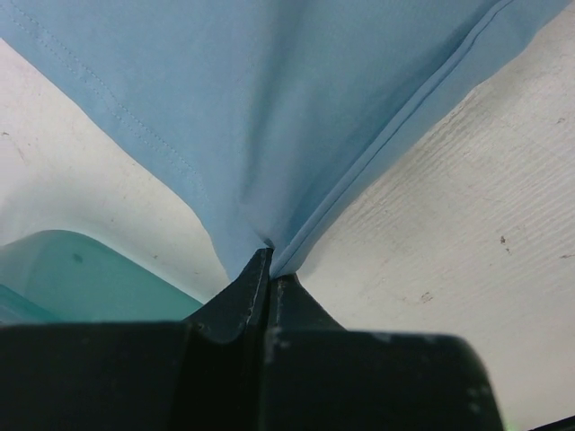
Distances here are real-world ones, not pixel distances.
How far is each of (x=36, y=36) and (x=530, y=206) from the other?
25.4 centimetres

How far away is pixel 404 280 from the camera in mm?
204

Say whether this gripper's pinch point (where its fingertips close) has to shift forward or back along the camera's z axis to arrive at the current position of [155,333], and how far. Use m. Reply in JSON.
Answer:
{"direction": "back", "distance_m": 0.117}

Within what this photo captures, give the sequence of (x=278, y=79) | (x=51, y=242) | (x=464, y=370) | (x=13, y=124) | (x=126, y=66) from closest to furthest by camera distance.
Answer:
(x=464, y=370)
(x=278, y=79)
(x=126, y=66)
(x=13, y=124)
(x=51, y=242)

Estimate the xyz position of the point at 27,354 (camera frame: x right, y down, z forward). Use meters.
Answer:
(-0.023, 0.012, 0.031)

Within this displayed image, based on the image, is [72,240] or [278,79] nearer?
[278,79]

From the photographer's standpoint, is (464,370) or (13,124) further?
(13,124)

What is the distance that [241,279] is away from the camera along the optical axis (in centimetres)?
10.7

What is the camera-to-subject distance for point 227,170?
17.0 centimetres

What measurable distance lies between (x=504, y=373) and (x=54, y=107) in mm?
315

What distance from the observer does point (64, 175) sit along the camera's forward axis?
8.47 inches

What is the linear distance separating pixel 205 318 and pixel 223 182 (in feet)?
0.346

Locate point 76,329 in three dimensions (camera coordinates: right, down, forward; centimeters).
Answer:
(-2.0, 1.0, 3.2)

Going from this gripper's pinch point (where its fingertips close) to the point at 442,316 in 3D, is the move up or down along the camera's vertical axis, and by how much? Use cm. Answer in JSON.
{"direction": "down", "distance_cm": 4.2}

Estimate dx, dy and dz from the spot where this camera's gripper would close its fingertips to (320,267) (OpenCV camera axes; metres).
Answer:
(0.024, 0.012, 0.062)

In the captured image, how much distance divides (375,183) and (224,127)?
79 millimetres

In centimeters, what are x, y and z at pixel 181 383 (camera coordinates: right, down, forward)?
(-1.1, 1.7, 3.6)

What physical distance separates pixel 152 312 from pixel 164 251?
0.041 meters

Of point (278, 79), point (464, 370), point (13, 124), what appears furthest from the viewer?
point (13, 124)

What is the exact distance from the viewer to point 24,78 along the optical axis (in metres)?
0.188

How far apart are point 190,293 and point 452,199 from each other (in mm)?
176

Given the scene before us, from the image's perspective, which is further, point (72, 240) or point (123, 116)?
point (72, 240)

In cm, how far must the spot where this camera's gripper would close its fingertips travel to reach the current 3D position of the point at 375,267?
7.8

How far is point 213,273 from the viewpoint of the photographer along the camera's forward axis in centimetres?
23.1

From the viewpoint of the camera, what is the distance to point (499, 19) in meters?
0.123

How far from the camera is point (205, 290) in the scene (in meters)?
0.240

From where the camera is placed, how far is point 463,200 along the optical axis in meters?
0.173
